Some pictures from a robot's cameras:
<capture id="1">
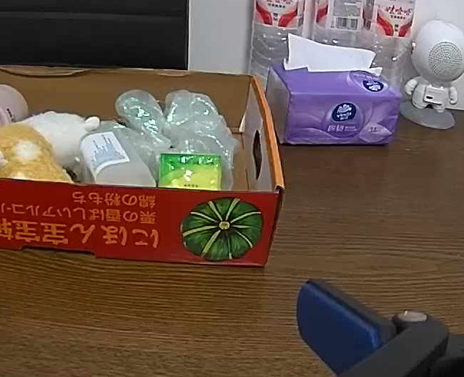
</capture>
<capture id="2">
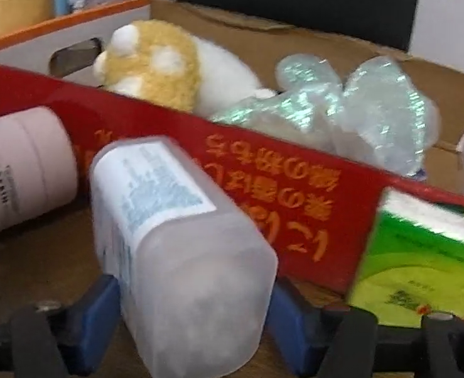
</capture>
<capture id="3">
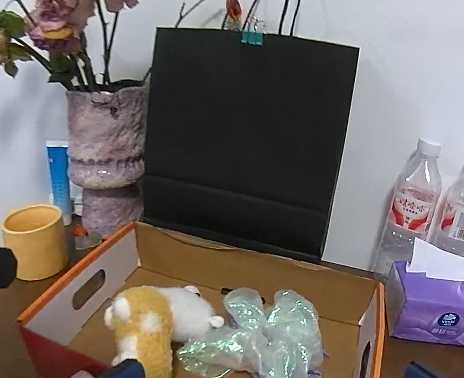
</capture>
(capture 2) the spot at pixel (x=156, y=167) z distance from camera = 15.6 centimetres
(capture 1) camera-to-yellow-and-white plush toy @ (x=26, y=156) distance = 40.1 centimetres
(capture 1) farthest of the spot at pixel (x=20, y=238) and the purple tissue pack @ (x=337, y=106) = the purple tissue pack @ (x=337, y=106)
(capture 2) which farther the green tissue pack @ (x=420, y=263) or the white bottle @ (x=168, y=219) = the green tissue pack
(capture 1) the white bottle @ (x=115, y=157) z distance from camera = 39.9 centimetres
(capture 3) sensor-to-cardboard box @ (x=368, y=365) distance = 32.6 centimetres
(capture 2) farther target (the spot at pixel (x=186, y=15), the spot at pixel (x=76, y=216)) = the spot at pixel (x=186, y=15)
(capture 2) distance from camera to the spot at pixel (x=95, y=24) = 36.9 centimetres
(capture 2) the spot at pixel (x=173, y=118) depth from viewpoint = 20.5 centimetres
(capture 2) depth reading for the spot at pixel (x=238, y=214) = 13.3 centimetres
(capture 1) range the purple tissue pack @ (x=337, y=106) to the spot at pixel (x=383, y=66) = 12.9 centimetres
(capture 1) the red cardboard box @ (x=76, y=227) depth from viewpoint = 38.4 centimetres
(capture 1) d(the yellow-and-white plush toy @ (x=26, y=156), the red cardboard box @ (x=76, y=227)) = 7.5 centimetres
